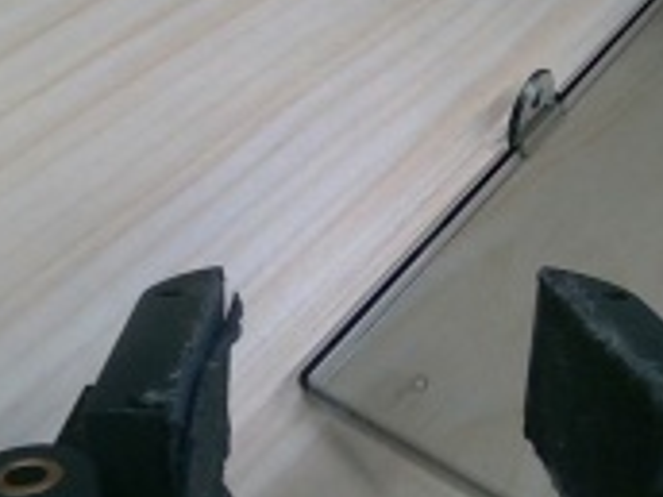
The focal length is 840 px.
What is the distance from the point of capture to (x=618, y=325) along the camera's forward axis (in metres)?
0.086

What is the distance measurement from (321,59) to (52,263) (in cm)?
8.3

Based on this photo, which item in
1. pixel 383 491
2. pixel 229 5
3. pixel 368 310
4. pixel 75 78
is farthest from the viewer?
pixel 229 5

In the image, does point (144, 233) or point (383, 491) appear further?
point (144, 233)

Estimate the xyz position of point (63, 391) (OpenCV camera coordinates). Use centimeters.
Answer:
(-4.7, 2.5, 14.5)

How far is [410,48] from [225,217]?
71 mm

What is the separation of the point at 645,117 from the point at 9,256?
0.152 m

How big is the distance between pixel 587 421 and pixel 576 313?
11 millimetres

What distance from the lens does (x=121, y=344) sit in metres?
0.081

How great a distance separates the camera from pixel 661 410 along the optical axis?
0.237 ft

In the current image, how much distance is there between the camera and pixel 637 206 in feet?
0.632

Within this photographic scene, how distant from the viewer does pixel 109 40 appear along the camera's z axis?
0.195 meters

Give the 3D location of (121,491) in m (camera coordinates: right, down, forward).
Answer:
(-0.018, 0.021, 0.072)

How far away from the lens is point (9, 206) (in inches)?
6.50

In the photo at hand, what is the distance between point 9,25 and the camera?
193 millimetres

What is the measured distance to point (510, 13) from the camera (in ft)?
0.736

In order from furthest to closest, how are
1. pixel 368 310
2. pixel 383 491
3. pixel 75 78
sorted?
1. pixel 75 78
2. pixel 368 310
3. pixel 383 491

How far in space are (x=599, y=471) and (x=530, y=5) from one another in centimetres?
17.0

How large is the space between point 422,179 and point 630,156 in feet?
0.175

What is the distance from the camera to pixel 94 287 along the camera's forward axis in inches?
6.22

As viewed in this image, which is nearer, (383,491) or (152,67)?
(383,491)

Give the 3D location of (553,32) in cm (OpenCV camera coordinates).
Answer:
(5.8, -5.6, 22.2)

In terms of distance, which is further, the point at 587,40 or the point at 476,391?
the point at 587,40
